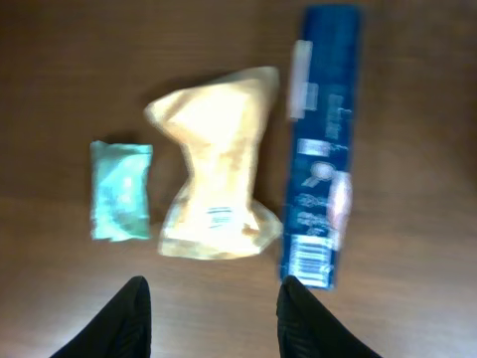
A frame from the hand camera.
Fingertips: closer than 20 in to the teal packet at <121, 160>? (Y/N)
Y

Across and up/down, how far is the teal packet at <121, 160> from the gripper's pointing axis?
left: 4.8 in and down: 2.8 in

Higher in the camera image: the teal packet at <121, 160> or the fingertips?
the teal packet at <121, 160>

